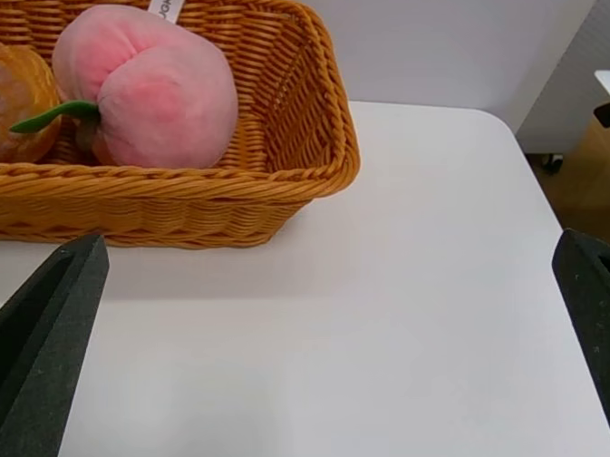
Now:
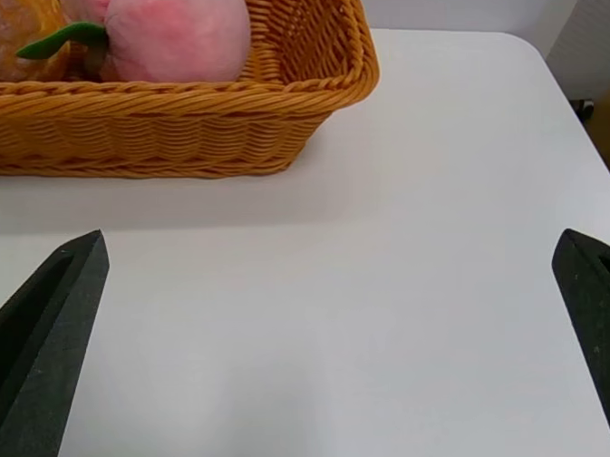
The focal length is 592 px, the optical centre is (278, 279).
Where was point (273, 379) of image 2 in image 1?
out of view
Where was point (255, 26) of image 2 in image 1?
[241, 101]
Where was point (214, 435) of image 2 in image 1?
out of view
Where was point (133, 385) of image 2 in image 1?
out of view
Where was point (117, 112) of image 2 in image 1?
[107, 195]
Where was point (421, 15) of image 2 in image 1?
[400, 91]
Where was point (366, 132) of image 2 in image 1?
[345, 206]
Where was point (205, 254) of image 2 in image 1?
[185, 326]
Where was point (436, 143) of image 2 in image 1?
[412, 219]
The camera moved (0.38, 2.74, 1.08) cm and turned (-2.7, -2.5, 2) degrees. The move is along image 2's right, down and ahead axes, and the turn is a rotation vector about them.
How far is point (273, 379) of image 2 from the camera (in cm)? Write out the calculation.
In image 1: out of view, so can't triangulate
Estimated depth ≈ 29.8 cm
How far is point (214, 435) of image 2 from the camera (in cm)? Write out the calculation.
In image 1: out of view, so can't triangulate
Estimated depth ≈ 27.7 cm
